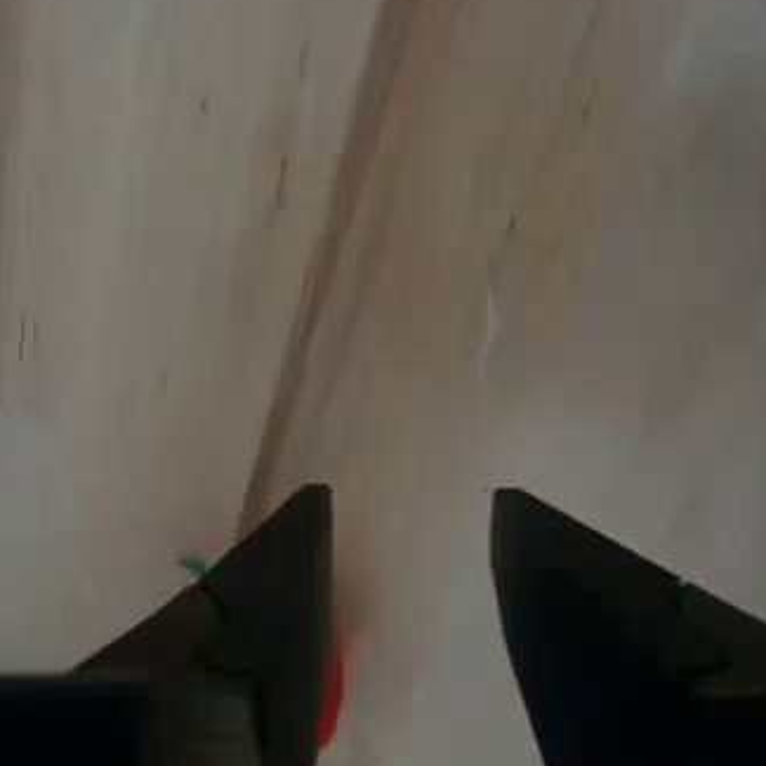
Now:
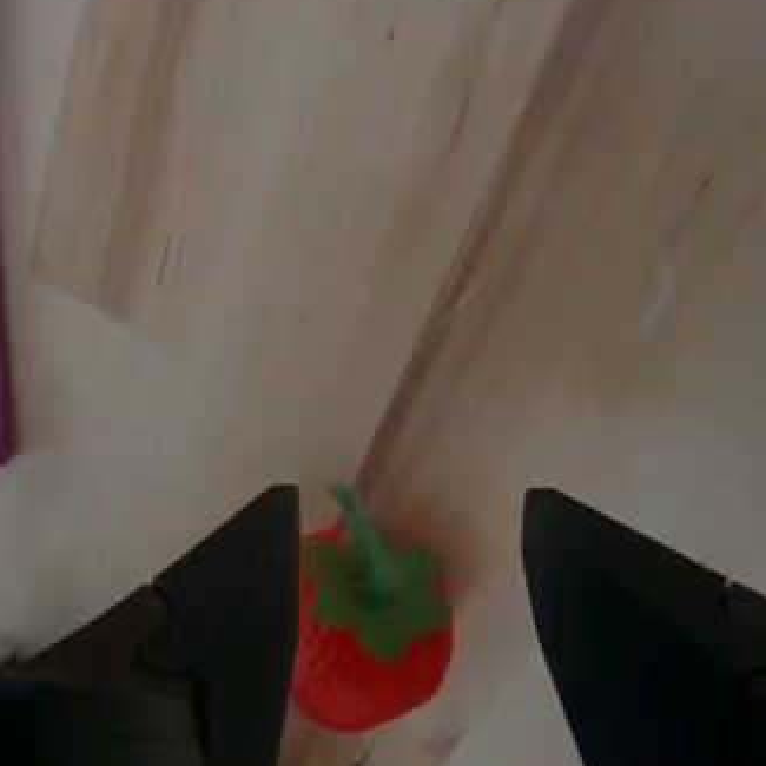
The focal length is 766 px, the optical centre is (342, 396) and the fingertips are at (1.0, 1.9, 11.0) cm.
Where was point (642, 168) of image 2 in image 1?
[454, 213]
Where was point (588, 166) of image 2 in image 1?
[405, 214]
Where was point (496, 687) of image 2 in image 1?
[396, 721]
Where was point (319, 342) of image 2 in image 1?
[182, 403]
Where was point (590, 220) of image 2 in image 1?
[415, 264]
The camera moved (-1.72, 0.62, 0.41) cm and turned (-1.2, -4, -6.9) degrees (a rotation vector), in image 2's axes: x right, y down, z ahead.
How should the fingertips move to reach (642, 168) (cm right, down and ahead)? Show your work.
Same point in image 1: (454, 213)
Lens distortion: small
With the camera's turn undone = (454, 213) rotated by (1.2, 4, 6.9) degrees = (533, 212)
Disparity in x = 533 − 642 = -109 px
Pixels from centre = 533 − 342 = 191 px
Depth = (focal length × move right − pixels from centre × move ahead) ÷ disparity = (766 × (-1.72) − 191 × 0.41) ÷ (-109) = (-1317.52 − 78.31) ÷ (-109) = -1395.83 ÷ (-109) = 12.8 cm
Right of the camera = (x − centre x) × depth ÷ focal length = (642 − 342) × 12.8 ÷ 766 = 5.0 cm
Down from the camera = (y − centre y) × depth ÷ focal length = (168 − 396) × 12.8 ÷ 766 = -3.8 cm
Offset = (right, down, depth) − fingertips = (5.0, -3.8, 12.8) − (1.0, 1.9, 11.0) = (4.0, -5.7, 1.8) cm
If I closed now, would that point be between the fingertips? no
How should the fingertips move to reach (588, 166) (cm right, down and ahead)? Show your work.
Same point in image 1: (405, 214)
Lens distortion: small
With the camera's turn undone = (405, 214) rotated by (1.2, 4, 6.9) degrees = (482, 208)
Disparity in x = 482 − 588 = -106 px
Pixels from centre = 482 − 342 = 140 px
Depth = (focal length × move right − pixels from centre × move ahead) ÷ disparity = (766 × (-1.72) − 140 × 0.41) ÷ (-106) = (-1317.52 − 57.4) ÷ (-106) = -1374.92 ÷ (-106) = 13.0 cm
Right of the camera = (x − centre x) × depth ÷ focal length = (588 − 342) × 13.0 ÷ 766 = 4.2 cm
Down from the camera = (y − centre y) × depth ÷ focal length = (166 − 396) × 13.0 ÷ 766 = -3.9 cm
Offset = (right, down, depth) − fingertips = (4.2, -3.9, 13.0) − (1.0, 1.9, 11.0) = (3.2, -5.8, 2.0) cm
If I closed now, would that point be between the fingertips? no
